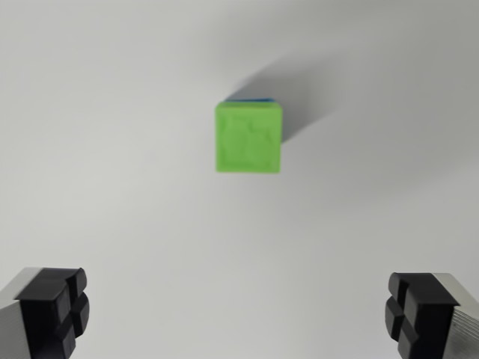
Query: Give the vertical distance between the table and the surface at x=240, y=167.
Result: 10.5 centimetres
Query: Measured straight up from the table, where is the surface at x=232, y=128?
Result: 10.5 centimetres
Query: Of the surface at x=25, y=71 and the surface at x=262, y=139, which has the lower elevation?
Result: the surface at x=25, y=71
